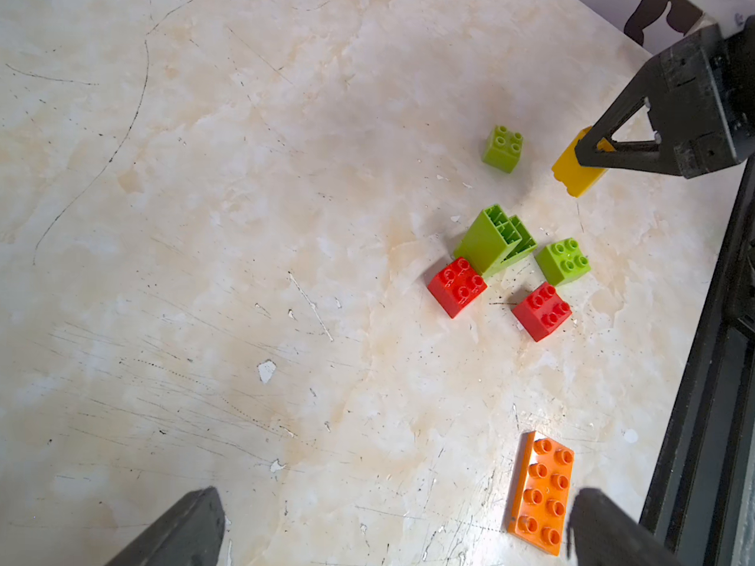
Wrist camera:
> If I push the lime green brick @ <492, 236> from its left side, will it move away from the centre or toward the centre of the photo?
away from the centre
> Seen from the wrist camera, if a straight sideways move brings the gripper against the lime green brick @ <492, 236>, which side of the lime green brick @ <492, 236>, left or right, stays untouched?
right
